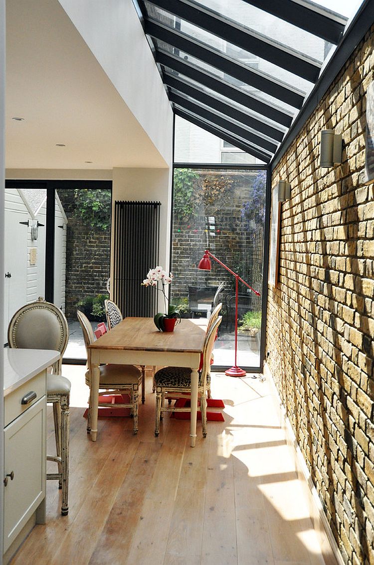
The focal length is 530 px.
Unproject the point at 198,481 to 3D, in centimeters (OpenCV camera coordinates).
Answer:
(8, 134, 355)

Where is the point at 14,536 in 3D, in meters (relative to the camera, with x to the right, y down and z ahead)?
(-0.78, 1.15, 2.39)

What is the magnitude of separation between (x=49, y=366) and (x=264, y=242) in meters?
4.20

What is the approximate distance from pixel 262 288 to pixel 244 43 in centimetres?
365

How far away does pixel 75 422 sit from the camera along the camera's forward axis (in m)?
4.66

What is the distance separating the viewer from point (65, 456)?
9.88 ft

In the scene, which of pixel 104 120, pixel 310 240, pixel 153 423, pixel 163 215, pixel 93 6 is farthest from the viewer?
pixel 163 215

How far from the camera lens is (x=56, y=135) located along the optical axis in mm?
4465

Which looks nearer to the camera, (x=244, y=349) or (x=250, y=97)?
(x=250, y=97)

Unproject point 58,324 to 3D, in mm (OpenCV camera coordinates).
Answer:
(-846, 274, 3477)

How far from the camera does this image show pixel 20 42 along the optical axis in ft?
8.00

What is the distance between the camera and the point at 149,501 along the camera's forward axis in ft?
10.6

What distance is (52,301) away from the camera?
22.0 ft

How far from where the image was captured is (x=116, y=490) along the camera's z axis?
3.34 m

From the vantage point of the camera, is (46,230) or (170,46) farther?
(46,230)

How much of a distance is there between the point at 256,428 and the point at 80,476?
1716 millimetres

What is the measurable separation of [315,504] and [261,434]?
5.19 feet

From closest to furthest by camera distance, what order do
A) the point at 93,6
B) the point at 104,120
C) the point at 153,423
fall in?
the point at 93,6 < the point at 104,120 < the point at 153,423

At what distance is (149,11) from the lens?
384 cm

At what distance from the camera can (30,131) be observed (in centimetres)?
432

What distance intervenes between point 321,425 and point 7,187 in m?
5.26

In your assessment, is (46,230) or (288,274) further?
(46,230)

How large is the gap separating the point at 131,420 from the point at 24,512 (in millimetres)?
2262
